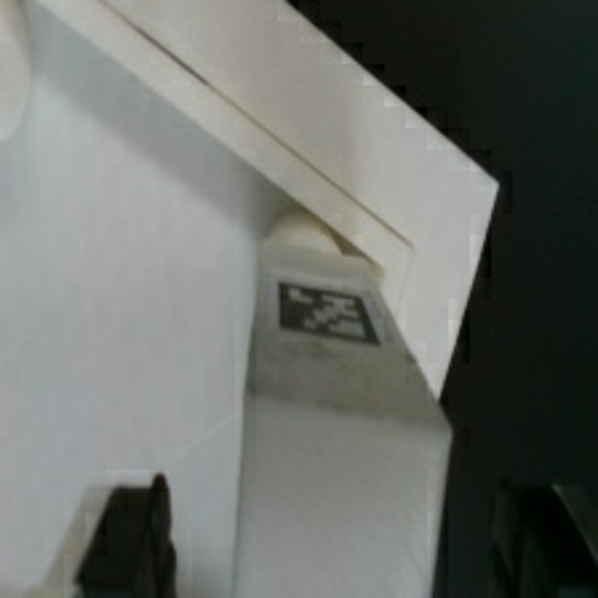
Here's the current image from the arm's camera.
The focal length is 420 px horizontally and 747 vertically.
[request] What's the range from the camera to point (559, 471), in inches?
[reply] around 7.0 in
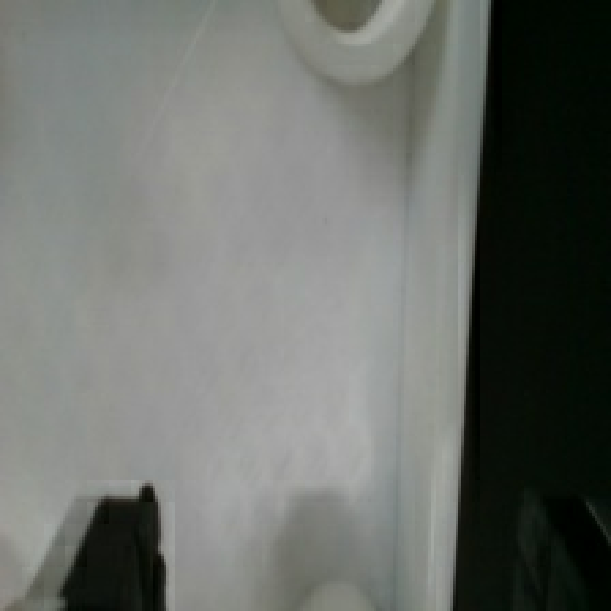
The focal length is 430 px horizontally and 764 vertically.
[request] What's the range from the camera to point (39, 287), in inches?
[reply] around 4.6 in
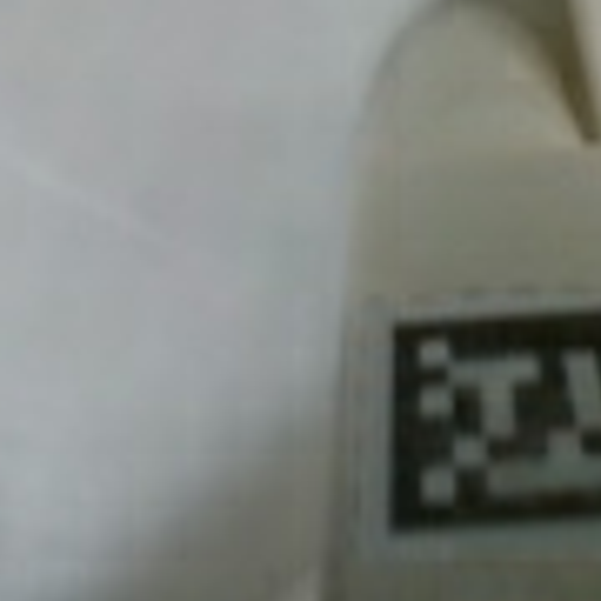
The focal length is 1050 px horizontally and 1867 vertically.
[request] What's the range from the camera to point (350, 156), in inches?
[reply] around 5.9 in
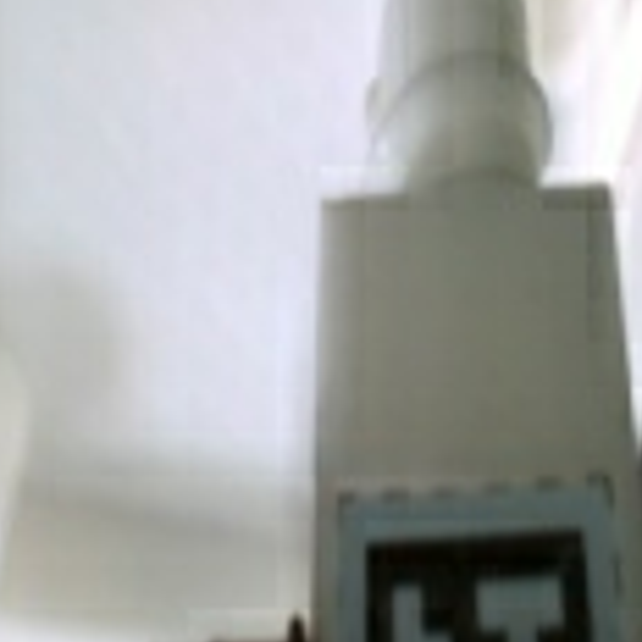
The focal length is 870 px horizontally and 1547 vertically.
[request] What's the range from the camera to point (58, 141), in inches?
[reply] around 8.3 in
